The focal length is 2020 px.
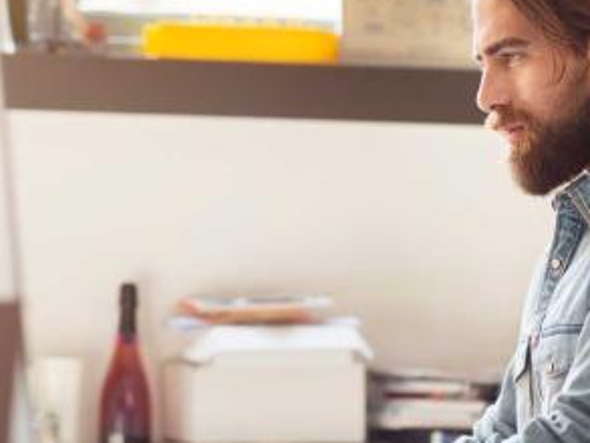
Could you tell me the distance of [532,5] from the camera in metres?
2.34

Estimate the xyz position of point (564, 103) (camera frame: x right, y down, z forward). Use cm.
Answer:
(31, -14, 234)

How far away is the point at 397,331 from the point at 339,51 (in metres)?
0.50

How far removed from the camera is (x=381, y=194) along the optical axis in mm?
3503

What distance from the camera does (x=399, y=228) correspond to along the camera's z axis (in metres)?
3.51

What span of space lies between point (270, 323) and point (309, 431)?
0.65 feet

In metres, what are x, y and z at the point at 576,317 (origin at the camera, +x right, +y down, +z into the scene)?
(0.30, 0.10, 2.20)

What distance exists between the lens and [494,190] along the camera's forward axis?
140 inches

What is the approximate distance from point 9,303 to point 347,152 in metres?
2.53

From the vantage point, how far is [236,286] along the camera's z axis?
135 inches

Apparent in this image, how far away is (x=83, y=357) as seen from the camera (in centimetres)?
332

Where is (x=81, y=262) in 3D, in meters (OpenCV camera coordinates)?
(-0.35, 0.07, 3.35)

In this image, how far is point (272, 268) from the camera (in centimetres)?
345

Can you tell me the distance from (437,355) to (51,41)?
855mm

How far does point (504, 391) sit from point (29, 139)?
1160mm

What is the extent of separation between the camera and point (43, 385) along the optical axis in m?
3.20

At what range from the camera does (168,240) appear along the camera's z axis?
339 cm

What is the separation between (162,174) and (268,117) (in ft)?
0.69
